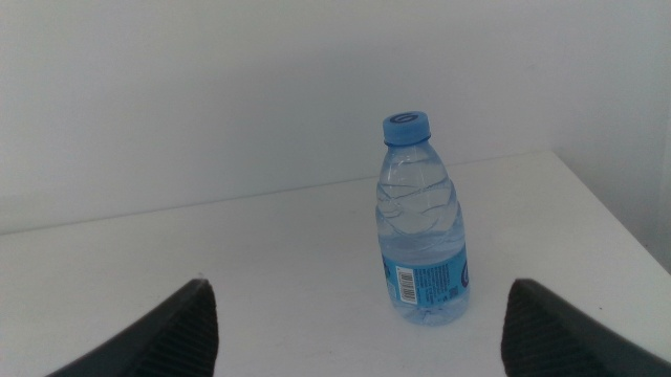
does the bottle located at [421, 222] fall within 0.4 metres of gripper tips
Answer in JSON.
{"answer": true}
